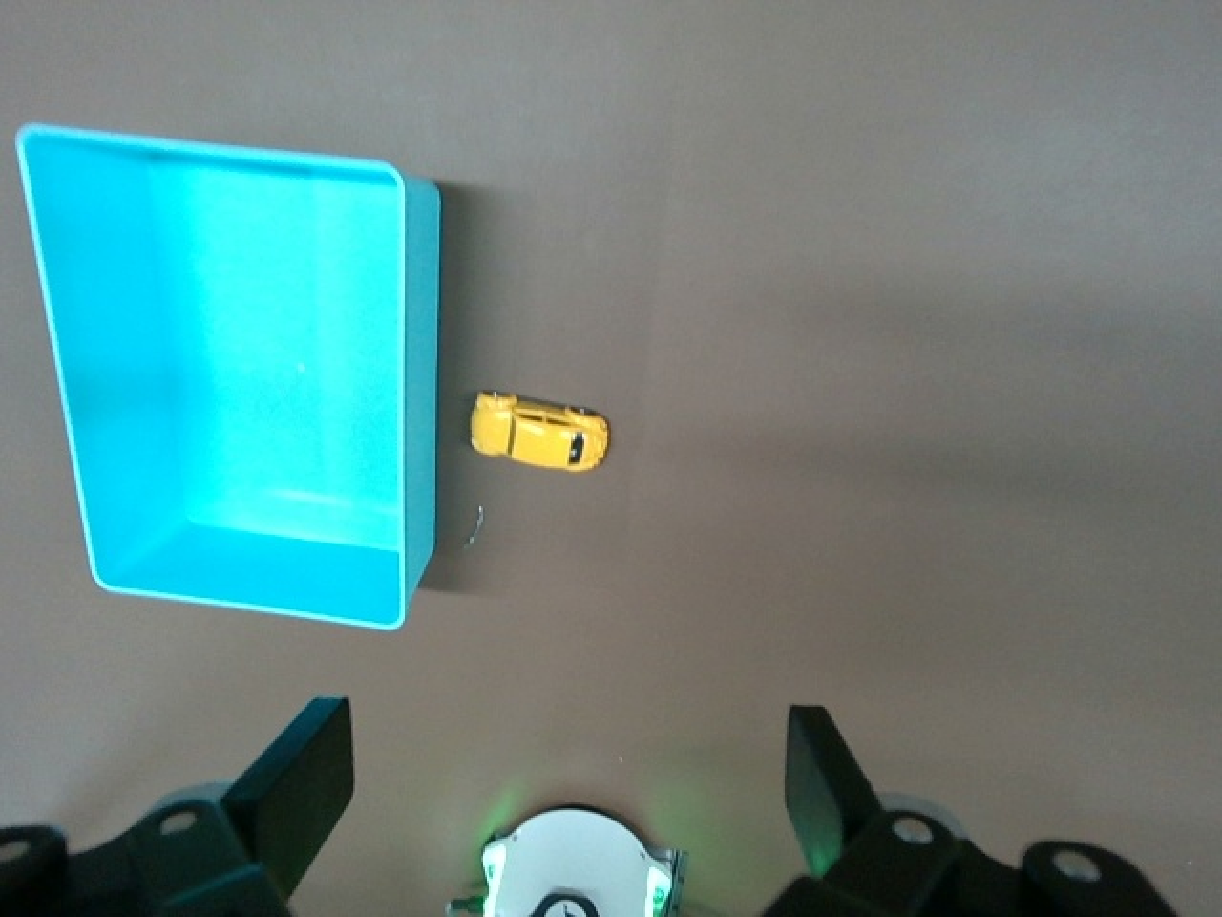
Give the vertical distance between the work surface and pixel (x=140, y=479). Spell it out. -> Six centimetres
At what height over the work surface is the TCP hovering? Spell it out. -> Forty-two centimetres
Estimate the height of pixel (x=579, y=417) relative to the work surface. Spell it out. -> Two centimetres
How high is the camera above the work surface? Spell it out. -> Fifty-five centimetres
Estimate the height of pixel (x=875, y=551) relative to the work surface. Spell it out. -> Zero centimetres
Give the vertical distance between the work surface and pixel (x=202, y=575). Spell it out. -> Seven centimetres
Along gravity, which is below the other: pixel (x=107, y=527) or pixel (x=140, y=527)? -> Pixel (x=140, y=527)
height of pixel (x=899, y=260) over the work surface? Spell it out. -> Zero centimetres
